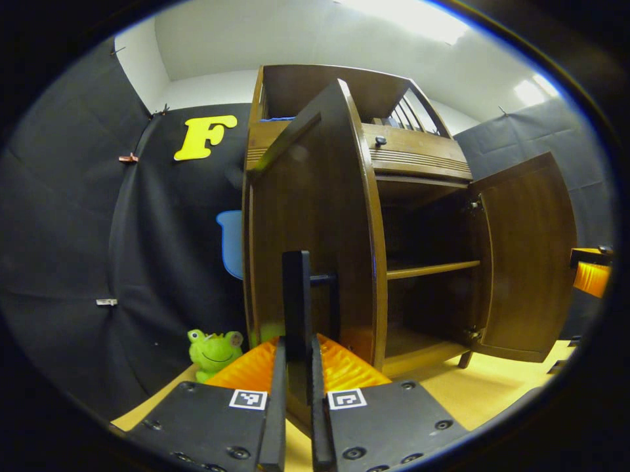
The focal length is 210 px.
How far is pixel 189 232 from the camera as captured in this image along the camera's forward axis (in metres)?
0.769

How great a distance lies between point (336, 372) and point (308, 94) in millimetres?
1015

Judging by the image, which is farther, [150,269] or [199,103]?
[199,103]

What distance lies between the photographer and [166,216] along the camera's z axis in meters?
0.738

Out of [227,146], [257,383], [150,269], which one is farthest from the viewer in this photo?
[227,146]

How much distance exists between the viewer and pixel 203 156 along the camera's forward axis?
0.828m

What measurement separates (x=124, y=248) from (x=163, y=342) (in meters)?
0.509

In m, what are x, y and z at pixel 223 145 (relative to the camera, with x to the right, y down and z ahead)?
(-0.438, -0.511, 0.871)

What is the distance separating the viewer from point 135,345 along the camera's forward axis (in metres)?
0.552

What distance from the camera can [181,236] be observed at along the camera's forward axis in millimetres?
755

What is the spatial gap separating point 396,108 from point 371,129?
61.8 centimetres

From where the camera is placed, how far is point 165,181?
755mm

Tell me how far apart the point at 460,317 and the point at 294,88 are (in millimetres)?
1146

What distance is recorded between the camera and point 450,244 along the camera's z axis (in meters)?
0.574

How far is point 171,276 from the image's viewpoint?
0.717 meters

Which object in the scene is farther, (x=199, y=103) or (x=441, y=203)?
(x=199, y=103)

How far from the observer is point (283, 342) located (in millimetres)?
116

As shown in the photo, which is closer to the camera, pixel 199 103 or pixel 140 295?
pixel 140 295

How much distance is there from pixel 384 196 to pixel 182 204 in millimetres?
803

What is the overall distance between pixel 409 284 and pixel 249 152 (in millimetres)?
792

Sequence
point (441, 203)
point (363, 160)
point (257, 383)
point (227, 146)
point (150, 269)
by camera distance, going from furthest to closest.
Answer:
1. point (227, 146)
2. point (150, 269)
3. point (441, 203)
4. point (363, 160)
5. point (257, 383)

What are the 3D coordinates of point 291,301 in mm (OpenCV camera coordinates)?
(-14, 46, 123)

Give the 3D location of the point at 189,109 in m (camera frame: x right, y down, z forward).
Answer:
(-0.713, -0.861, 0.863)
